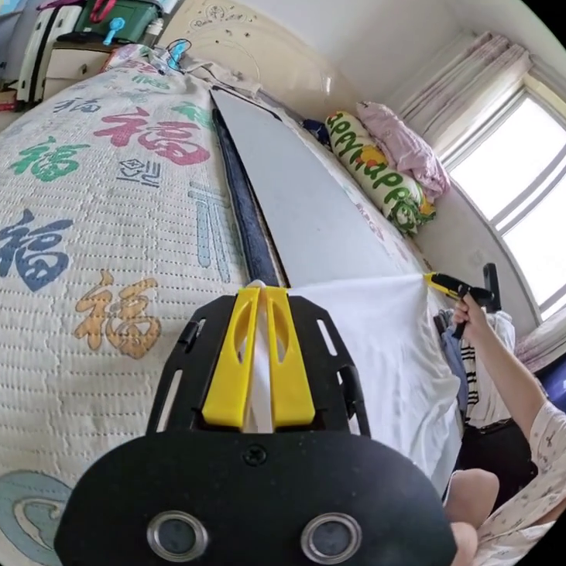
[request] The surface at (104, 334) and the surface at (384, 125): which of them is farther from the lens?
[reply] surface at (384, 125)
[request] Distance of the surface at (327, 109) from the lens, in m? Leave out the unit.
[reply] 1.97
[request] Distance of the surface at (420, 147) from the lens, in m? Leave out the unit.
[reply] 1.34
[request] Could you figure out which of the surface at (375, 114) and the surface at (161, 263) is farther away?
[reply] surface at (375, 114)
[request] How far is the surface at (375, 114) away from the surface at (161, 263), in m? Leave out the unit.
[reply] 2.22
